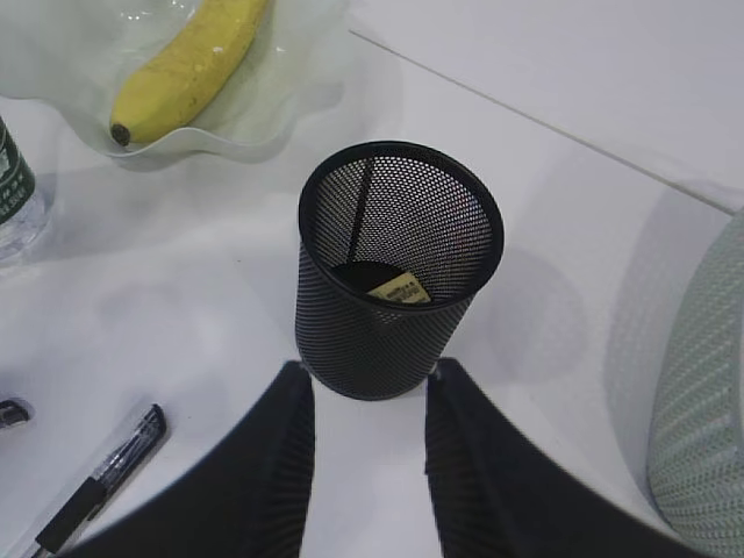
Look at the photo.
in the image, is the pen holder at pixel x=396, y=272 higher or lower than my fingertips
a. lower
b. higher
b.
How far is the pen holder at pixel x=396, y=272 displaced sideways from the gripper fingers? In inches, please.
right by 0.7in
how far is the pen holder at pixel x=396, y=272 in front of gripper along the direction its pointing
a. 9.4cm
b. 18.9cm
b.
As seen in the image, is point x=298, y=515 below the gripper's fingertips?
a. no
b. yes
b.
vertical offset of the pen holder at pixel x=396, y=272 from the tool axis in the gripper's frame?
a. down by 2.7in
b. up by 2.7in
a.
